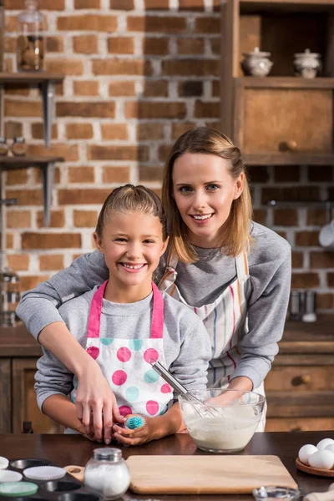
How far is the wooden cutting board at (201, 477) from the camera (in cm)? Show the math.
Edge pixels: (130, 474), (290, 474)
True span ≈ 28.4 cm
Span in the image = 290 - 130 = 160 px
Focal length ≈ 1180 px
Distance = focal length · true span / span in the image = 1180 · 28.4 / 160 = 209.4 cm
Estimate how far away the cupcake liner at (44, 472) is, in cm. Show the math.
Edge pixels: (23, 473), (66, 473)
True span ≈ 7.5 cm
Span in the image = 66 - 23 = 43 px
Distance = focal length · true span / span in the image = 1180 · 7.5 / 43 = 205.8 cm
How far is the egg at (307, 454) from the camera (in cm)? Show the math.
Edge pixels: (313, 444), (301, 462)
True span ≈ 3.9 cm
Span in the image = √((313 - 301)² + (462 - 444)²) = 22 px
Distance = focal length · true span / span in the image = 1180 · 3.9 / 22 = 209.2 cm
